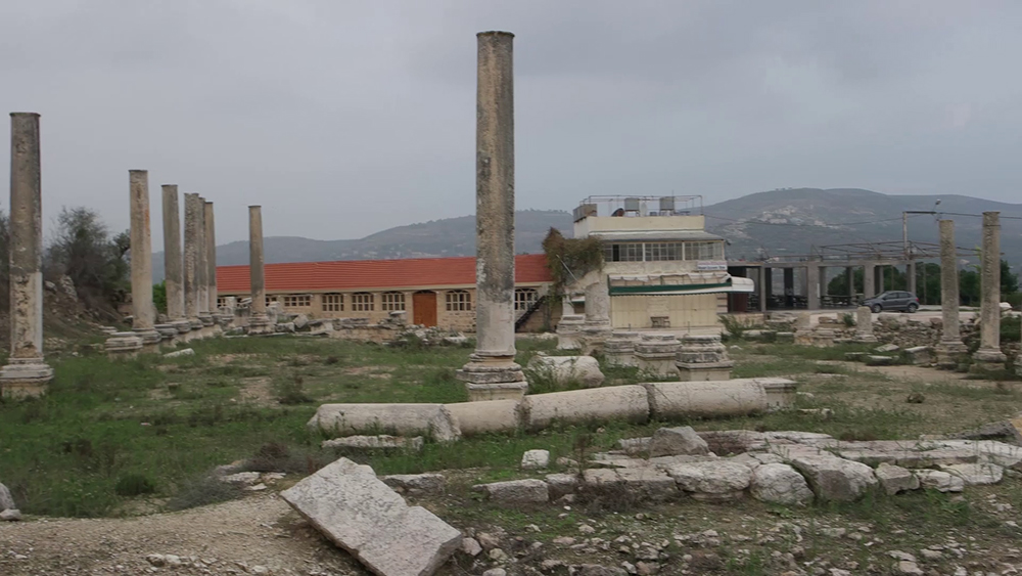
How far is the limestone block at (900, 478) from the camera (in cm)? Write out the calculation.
Edge pixels: (877, 478), (918, 478)
Real size ≈ 35.5 cm
Apparent size = 918 − 877 = 41 px
Focal length ≈ 900 px
Depth = focal length × real size ÷ apparent size = 900 × 35.5 ÷ 41 = 779.3 cm
